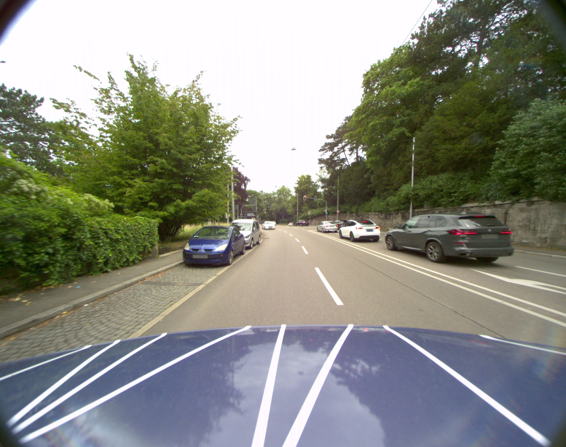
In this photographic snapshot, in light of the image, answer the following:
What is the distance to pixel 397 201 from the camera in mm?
20387

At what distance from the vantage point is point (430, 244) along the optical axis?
7259mm

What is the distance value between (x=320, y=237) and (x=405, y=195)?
8.81 meters

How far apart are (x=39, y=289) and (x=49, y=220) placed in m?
1.51

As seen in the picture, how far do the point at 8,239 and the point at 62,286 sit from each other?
1736mm

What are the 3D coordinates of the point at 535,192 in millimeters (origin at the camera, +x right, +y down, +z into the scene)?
(11310, -1503, 8934)

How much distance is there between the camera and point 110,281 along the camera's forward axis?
535 cm

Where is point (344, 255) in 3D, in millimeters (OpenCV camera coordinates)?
(2913, 1450, 9575)

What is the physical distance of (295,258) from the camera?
9.27 metres

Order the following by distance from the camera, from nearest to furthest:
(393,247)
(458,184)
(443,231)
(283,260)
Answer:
(443,231)
(283,260)
(393,247)
(458,184)

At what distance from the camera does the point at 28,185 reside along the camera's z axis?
163 inches

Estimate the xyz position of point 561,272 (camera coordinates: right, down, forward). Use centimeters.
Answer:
(861, 146, 617)

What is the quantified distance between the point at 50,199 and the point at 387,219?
26.2 metres

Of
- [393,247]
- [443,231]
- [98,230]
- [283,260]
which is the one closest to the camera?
[98,230]

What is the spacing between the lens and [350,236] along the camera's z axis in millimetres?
14561

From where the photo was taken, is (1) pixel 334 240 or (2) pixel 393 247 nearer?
(2) pixel 393 247

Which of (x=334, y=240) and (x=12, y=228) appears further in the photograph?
(x=334, y=240)

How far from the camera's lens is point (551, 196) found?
8592 millimetres

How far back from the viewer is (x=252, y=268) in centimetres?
745

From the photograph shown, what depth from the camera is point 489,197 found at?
1148 centimetres

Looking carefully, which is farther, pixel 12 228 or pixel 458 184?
pixel 458 184

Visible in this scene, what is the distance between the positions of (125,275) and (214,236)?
3515mm

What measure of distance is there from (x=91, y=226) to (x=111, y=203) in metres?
5.82
